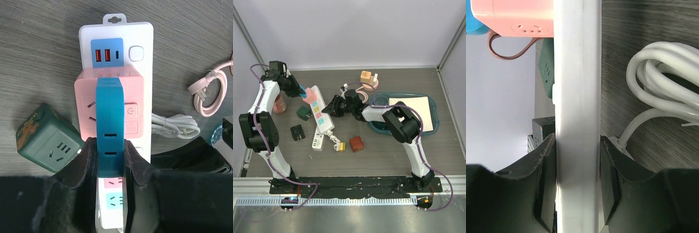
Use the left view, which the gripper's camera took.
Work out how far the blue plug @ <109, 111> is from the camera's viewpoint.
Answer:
The blue plug @ <109, 111> sits about 4.5 inches away.
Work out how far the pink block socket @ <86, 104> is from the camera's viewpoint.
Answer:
The pink block socket @ <86, 104> sits about 6.6 inches away.
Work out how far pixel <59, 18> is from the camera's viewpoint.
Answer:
Pixel <59, 18> sits about 8.8 inches away.
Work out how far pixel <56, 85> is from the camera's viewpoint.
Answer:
Pixel <56, 85> sits about 9.9 inches away.
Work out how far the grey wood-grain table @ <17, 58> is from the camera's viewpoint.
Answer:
The grey wood-grain table @ <17, 58> sits about 8.6 inches away.
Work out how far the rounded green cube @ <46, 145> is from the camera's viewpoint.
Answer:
The rounded green cube @ <46, 145> sits about 8.4 inches away.
